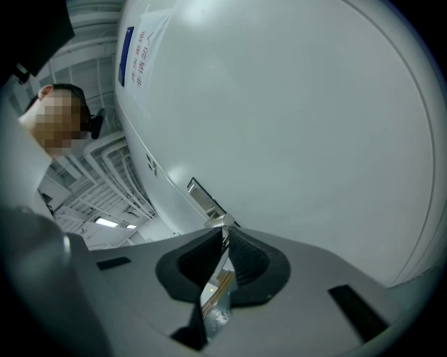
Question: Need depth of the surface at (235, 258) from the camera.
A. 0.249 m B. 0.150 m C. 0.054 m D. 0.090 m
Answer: D

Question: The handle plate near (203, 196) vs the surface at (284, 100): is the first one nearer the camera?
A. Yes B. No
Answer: B

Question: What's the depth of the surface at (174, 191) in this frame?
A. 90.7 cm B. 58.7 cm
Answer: B

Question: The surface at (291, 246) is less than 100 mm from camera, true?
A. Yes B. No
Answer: A

